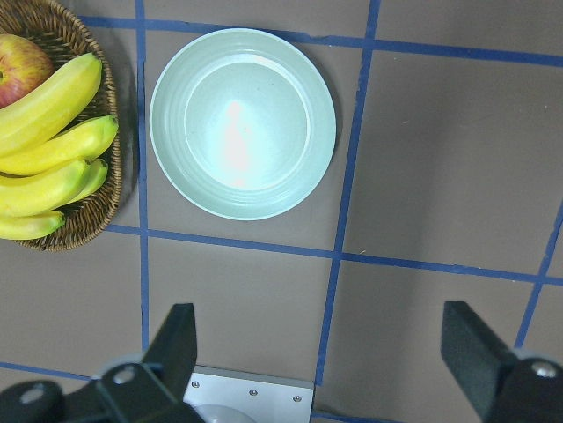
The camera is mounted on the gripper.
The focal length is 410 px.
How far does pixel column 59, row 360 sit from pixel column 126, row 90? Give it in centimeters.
39.7 centimeters

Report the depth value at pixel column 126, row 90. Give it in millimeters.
452 millimeters

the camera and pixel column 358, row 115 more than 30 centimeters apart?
yes

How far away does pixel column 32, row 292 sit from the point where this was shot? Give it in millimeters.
548 millimeters

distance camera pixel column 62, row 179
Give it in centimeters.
40.5 centimeters

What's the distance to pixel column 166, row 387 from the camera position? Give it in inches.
4.2 inches

